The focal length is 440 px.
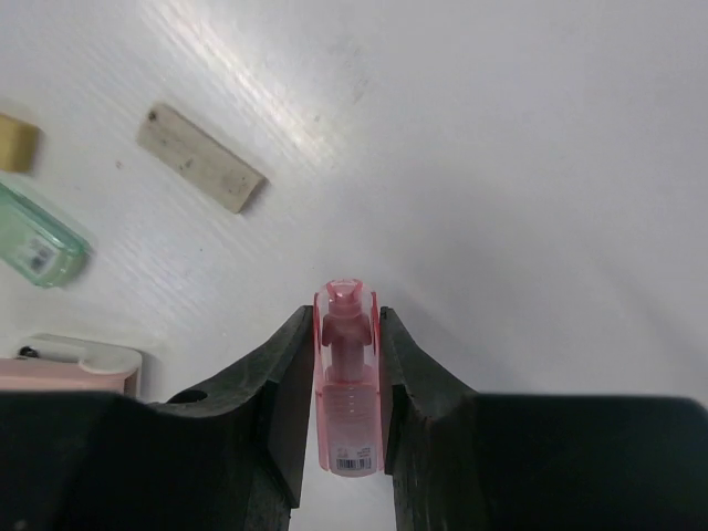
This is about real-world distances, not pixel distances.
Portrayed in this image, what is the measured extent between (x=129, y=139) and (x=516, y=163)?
17.5cm

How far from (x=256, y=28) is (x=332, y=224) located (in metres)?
0.090

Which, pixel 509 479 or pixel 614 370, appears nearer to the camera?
pixel 509 479

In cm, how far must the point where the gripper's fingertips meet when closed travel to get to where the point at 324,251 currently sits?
6.1

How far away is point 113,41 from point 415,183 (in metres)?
0.145

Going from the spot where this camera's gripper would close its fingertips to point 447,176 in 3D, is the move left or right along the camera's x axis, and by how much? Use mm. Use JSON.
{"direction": "right", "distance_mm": 44}

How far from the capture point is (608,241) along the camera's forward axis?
0.205m

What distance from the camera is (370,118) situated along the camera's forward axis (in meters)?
0.193

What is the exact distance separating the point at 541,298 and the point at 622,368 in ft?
0.189

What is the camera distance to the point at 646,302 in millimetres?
210

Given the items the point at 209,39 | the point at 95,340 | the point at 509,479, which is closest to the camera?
the point at 509,479

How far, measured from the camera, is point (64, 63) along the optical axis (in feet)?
0.613

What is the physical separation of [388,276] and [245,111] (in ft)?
0.324

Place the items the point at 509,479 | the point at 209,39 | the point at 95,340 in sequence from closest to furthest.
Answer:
1. the point at 509,479
2. the point at 209,39
3. the point at 95,340

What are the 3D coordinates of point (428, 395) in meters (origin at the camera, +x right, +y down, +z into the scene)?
(0.011, 0.023, 0.076)

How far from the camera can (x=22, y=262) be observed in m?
0.192

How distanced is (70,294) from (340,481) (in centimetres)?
16.3

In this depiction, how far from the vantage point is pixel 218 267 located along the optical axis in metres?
0.204

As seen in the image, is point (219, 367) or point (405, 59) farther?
point (219, 367)

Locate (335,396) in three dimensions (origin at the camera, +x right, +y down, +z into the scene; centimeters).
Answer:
(-1.0, 4.7, 15.2)

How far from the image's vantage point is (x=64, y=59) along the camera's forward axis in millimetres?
187

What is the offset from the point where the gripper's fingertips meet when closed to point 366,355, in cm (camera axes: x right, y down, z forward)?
(0.7, 1.2, -0.3)

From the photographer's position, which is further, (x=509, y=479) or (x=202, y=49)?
(x=202, y=49)

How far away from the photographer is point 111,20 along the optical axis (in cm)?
18.4

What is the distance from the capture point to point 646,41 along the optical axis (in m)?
0.189

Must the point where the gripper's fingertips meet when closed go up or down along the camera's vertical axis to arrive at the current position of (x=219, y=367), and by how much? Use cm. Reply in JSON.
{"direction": "down", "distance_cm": 3.3}

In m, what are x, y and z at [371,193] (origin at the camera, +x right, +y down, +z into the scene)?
(0.003, -0.032, 0.199)
